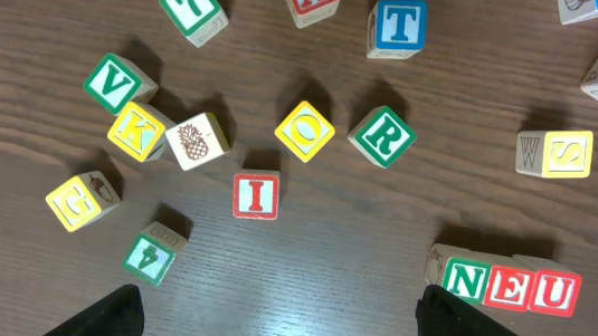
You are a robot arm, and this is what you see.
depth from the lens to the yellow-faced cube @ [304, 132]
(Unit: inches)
9.3
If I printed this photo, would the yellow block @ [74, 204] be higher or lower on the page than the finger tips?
higher
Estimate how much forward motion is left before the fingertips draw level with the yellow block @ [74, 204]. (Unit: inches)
5.7
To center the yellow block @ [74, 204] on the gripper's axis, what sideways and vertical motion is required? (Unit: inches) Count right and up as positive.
[-5.5, -2.1]
